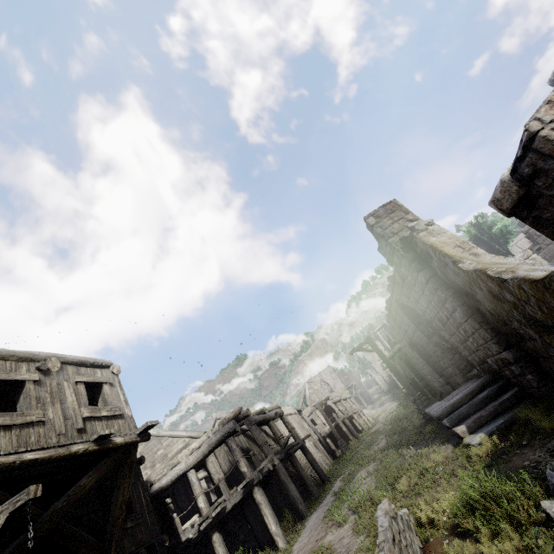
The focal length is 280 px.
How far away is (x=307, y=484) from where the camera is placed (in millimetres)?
14477

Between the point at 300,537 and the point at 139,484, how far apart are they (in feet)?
20.9

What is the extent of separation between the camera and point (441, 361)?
13.6 meters

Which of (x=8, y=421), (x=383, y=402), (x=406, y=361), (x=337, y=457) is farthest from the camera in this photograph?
(x=383, y=402)

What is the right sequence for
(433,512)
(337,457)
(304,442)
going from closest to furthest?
(433,512), (304,442), (337,457)

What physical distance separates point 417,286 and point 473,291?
2.15m

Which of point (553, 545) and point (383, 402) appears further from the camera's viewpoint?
point (383, 402)

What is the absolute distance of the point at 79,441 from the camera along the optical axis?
24.4 feet

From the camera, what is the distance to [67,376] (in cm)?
862

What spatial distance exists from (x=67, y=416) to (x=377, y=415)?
48.4 meters

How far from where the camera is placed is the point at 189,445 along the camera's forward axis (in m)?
14.9

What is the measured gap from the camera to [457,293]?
7859 millimetres

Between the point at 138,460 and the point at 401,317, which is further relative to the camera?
the point at 401,317

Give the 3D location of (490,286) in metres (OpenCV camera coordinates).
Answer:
(4.91, 0.23, 6.38)

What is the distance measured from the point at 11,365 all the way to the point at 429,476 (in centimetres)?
1156

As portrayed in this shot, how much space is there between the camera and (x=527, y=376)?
6922mm

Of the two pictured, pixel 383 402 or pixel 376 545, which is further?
pixel 383 402

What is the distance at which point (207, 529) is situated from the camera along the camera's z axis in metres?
11.2

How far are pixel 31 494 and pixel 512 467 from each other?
8979 millimetres

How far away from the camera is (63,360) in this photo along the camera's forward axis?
8836 mm

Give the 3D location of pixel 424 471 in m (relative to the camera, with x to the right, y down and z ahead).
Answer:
(4.20, 5.53, 7.89)

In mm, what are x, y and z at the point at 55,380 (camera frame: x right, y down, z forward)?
(-6537, 3058, 8188)

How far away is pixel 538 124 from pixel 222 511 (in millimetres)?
14740
